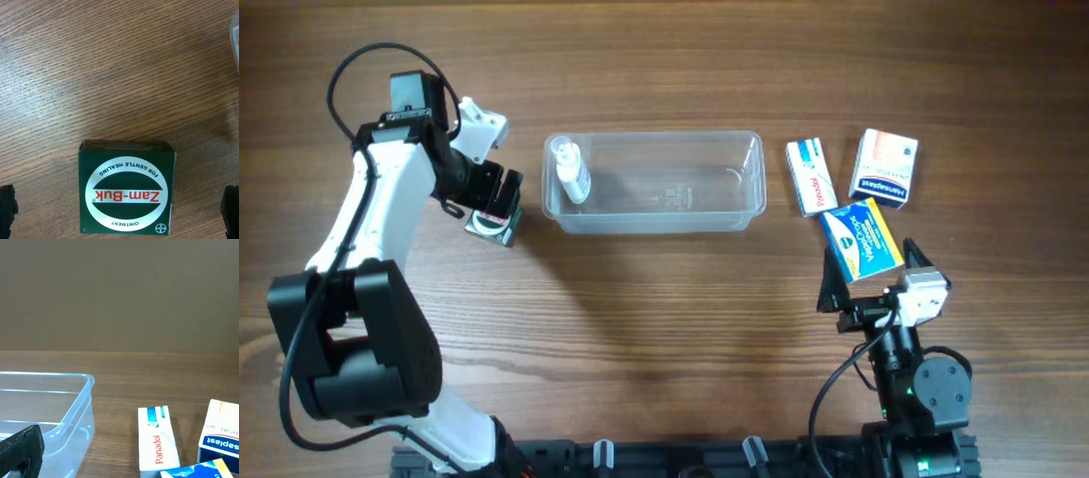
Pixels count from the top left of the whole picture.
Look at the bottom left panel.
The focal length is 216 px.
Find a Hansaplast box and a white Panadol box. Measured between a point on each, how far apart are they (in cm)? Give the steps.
Hansaplast box: pixel (230, 434), depth ≈ 30.0 cm
White Panadol box: pixel (157, 445), depth ≈ 30.1 cm
Difference across the image ≈ 10.2 cm
Depth difference = 30.1 - 30.0 = 0.1 cm
Total distance = √(difference across the image² + depth difference²) = √(10.2² + 0.1²) = 10.2 cm
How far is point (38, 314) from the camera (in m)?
0.623
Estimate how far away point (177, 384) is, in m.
0.481
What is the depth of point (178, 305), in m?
0.574
